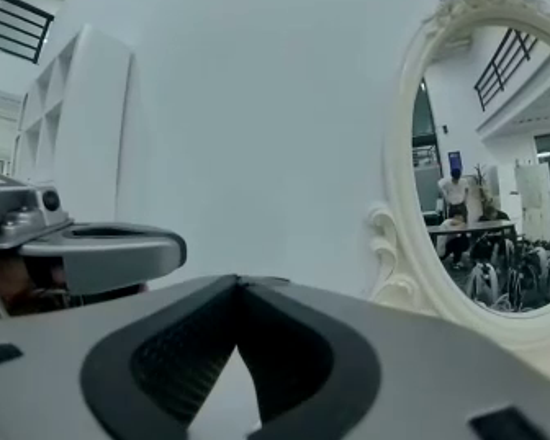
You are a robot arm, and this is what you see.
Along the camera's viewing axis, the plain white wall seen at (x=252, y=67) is 23 inches out.
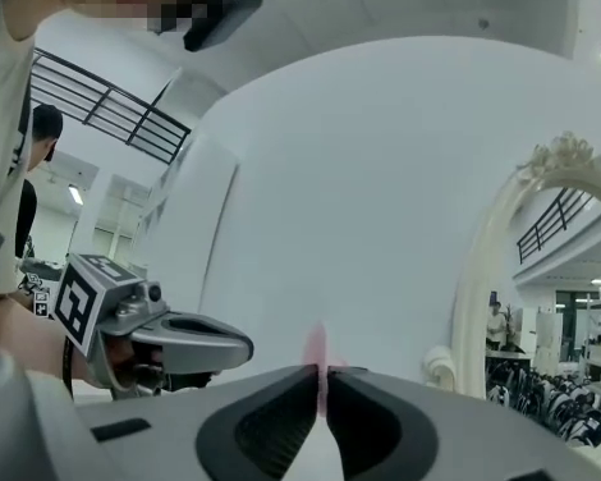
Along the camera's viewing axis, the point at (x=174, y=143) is 122 inches out.
